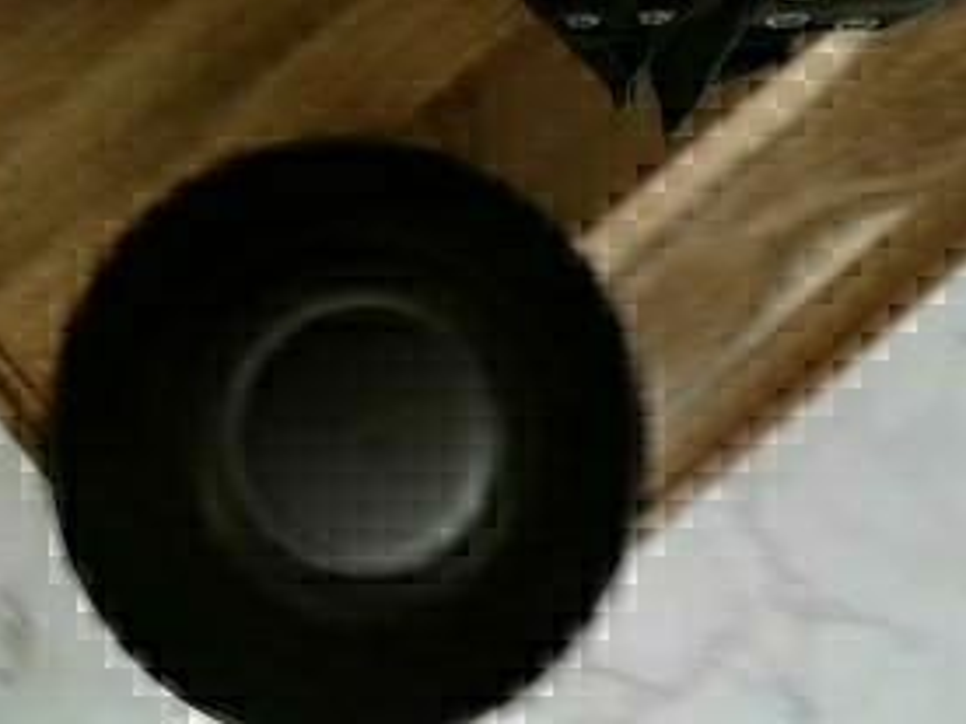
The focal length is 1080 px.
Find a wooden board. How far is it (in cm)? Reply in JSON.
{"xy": [173, 26], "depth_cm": 39.4}
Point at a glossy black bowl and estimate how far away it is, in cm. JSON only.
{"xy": [348, 442], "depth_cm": 36.3}
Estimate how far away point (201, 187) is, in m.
0.32
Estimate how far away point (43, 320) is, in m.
0.38
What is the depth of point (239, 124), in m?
0.39
